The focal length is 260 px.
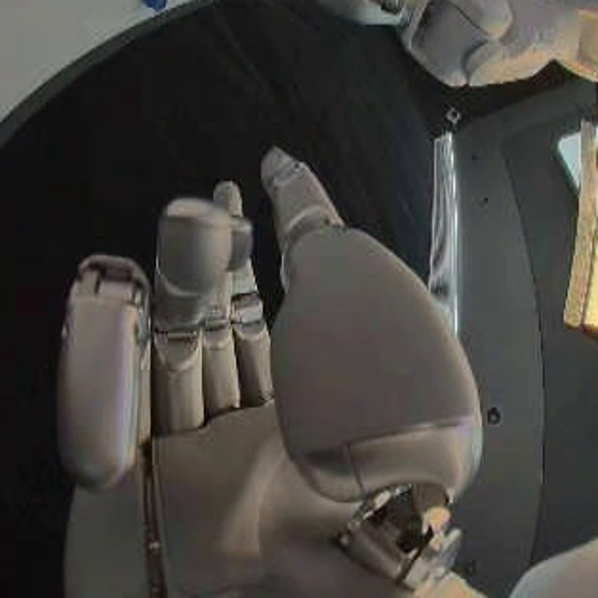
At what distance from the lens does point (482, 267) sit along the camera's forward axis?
1569 mm

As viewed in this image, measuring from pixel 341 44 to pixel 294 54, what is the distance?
1.780 feet

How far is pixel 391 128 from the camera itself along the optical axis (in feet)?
5.129

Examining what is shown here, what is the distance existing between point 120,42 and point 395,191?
5.252 ft

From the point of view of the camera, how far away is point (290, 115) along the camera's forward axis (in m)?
0.847

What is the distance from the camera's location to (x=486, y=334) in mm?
1408

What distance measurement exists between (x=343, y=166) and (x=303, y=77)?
0.373m

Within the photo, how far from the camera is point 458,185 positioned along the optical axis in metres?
1.982

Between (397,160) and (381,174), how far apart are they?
0.306 m

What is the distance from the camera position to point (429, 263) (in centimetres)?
188.0

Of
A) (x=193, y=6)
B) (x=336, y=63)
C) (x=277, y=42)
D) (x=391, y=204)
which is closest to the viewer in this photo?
(x=193, y=6)

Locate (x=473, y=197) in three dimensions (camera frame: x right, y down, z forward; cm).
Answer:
(150.1, -64.5, 183.1)

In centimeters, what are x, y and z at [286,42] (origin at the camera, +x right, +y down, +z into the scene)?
(-4.1, -84.9, 84.5)

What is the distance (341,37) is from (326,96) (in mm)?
534

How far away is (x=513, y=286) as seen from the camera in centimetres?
136.8

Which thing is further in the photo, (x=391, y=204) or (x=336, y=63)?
(x=391, y=204)

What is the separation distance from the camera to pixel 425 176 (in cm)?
201.4

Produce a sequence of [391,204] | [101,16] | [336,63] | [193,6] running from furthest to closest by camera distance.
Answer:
1. [391,204]
2. [336,63]
3. [193,6]
4. [101,16]

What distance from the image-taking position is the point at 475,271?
1.604 meters

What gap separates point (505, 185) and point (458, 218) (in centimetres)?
47.4

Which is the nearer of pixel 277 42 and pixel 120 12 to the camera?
pixel 120 12

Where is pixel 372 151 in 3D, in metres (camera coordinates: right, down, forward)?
(0.430, -0.666, 1.332)
